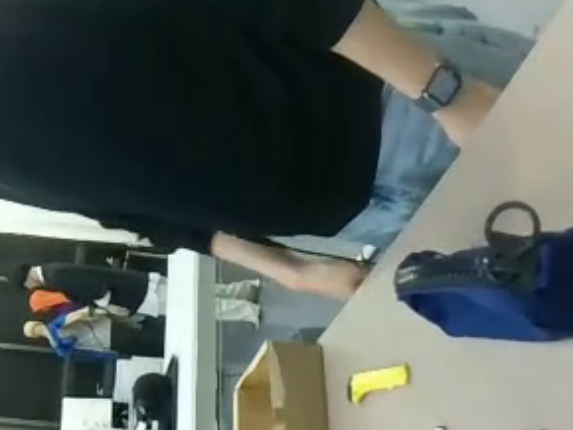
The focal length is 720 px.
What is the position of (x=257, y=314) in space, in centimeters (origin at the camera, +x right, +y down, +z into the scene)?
(-18.4, 64.9, 459.1)

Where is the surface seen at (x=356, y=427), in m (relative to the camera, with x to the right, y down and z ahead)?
(0.093, 0.269, 0.876)

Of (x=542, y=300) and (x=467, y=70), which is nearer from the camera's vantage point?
(x=542, y=300)

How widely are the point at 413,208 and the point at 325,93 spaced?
19.0 cm

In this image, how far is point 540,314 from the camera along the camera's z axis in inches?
18.53

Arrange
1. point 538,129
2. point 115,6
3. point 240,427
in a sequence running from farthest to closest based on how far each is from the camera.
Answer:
point 240,427, point 115,6, point 538,129

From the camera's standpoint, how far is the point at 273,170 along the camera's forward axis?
811 millimetres

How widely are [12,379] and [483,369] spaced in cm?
625.9

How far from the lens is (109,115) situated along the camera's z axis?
75.2cm

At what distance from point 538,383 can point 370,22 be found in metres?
0.41

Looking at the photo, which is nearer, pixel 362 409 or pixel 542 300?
pixel 542 300

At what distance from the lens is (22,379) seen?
20.076ft

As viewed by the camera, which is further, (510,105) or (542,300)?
(510,105)

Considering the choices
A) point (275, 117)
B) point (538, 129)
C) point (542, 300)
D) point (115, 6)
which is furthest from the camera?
point (275, 117)

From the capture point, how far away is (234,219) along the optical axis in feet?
2.86

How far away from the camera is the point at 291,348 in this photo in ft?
3.35

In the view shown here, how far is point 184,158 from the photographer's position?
0.79 metres

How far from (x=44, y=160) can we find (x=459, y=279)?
0.49 m

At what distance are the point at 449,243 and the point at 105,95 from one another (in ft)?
1.29

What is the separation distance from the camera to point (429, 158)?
2.729 feet

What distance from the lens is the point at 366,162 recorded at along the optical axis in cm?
83.9

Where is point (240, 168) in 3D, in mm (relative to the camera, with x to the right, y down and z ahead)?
(-52, -53, 805)

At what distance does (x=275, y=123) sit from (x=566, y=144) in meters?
0.34
